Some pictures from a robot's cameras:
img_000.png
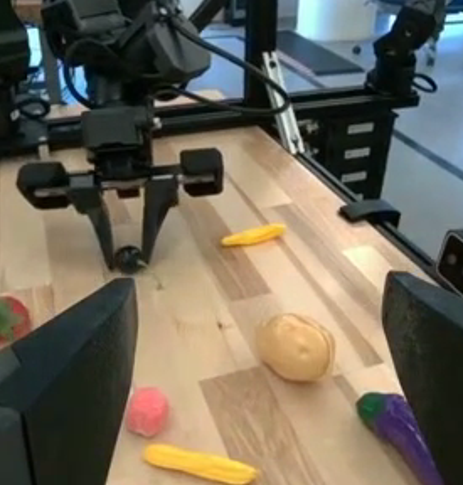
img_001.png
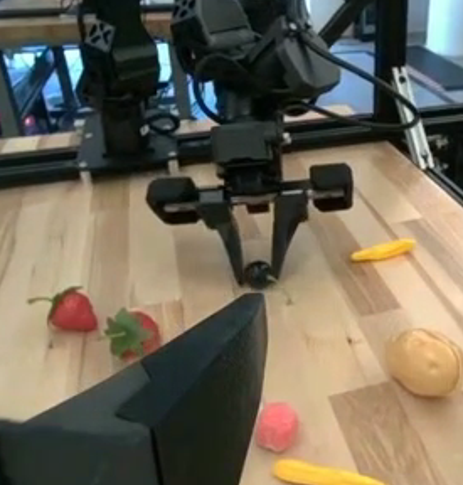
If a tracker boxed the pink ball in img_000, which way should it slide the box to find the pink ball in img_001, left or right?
right
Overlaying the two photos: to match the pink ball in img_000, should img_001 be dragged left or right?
left
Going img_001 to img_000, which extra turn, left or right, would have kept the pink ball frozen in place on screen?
left
